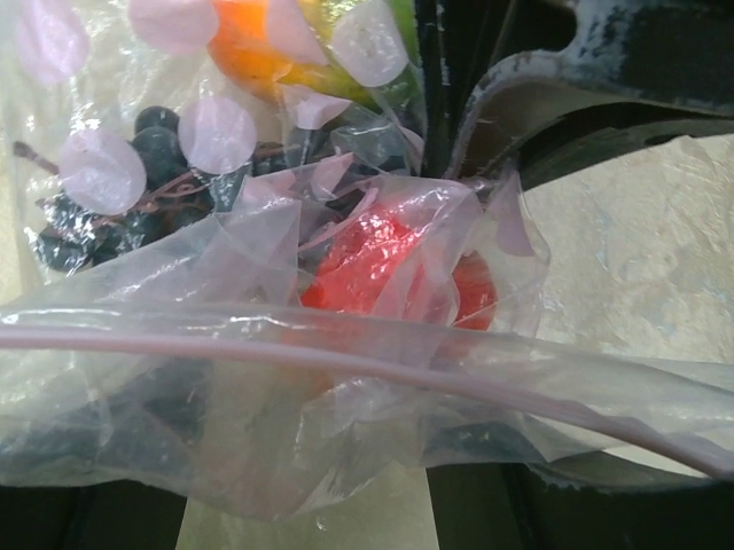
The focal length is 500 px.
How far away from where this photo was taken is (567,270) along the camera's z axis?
0.204m

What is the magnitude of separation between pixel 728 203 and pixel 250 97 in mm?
199

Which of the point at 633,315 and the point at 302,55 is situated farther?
the point at 633,315

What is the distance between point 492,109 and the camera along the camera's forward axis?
0.090 metres

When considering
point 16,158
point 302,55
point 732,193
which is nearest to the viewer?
point 302,55

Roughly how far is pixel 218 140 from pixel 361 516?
0.141 m

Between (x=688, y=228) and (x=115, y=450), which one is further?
(x=688, y=228)

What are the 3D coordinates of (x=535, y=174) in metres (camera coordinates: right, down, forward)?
(0.040, -0.024, 0.122)

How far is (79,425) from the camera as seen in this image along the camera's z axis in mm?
83

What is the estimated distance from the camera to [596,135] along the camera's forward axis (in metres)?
0.093

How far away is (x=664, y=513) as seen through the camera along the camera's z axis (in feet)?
0.142

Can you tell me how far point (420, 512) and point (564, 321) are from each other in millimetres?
91

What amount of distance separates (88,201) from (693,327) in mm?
228

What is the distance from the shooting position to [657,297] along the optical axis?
20.4cm

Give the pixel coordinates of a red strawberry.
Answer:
(369, 264)

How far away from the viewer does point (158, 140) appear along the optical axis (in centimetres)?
16.6

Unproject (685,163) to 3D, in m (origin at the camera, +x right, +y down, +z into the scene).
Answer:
(0.135, -0.048, 0.220)

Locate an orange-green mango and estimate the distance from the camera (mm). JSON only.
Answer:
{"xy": [295, 52], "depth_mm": 159}

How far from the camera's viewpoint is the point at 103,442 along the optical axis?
3.20 inches
